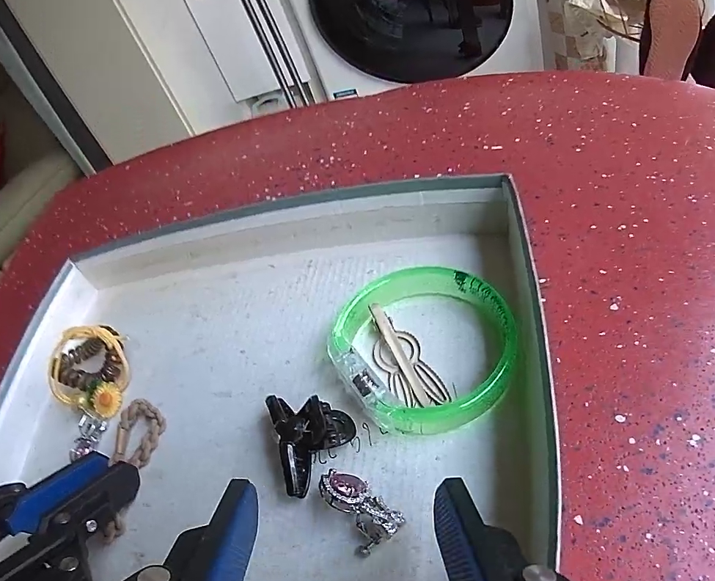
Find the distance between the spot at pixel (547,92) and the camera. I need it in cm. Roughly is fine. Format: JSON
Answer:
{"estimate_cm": 32}
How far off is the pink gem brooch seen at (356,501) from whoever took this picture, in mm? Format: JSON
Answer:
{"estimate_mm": 138}
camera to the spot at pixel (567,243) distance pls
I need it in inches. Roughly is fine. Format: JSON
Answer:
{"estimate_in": 8}
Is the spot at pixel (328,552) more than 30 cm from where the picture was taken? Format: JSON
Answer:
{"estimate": false}
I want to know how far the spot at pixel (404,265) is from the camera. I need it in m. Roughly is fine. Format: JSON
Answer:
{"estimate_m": 0.22}
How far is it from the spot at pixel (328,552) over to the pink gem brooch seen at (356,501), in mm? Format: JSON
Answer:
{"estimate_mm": 23}
